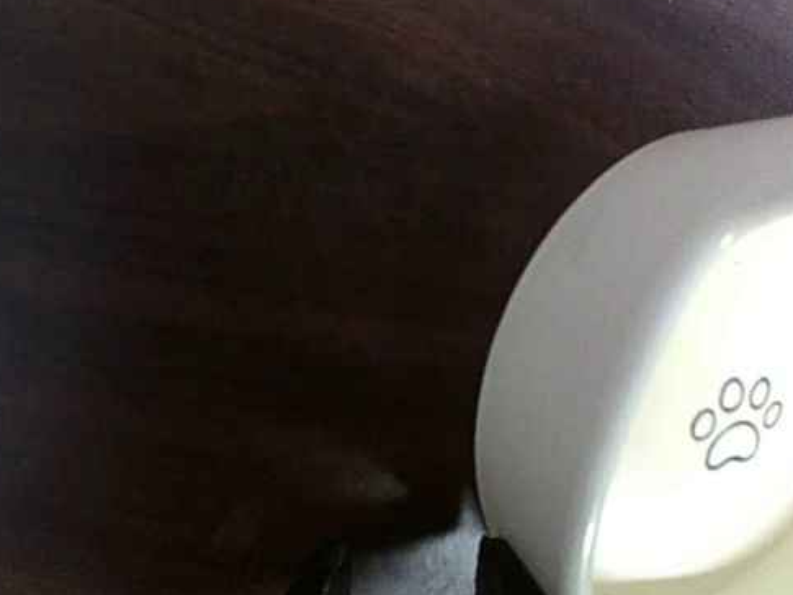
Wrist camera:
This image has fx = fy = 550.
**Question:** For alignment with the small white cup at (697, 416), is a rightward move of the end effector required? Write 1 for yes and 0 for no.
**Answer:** 1

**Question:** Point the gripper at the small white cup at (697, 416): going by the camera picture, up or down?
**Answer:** Up

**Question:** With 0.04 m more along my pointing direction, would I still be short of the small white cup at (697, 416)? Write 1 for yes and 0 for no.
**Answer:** 0

